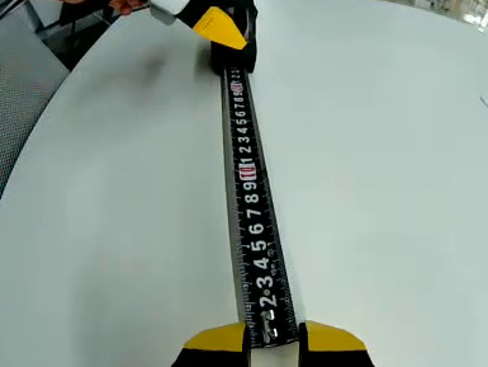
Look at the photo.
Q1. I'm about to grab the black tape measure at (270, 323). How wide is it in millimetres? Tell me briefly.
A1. Best guess: 25mm.

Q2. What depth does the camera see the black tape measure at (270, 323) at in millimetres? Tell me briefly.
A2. The depth is 111mm.

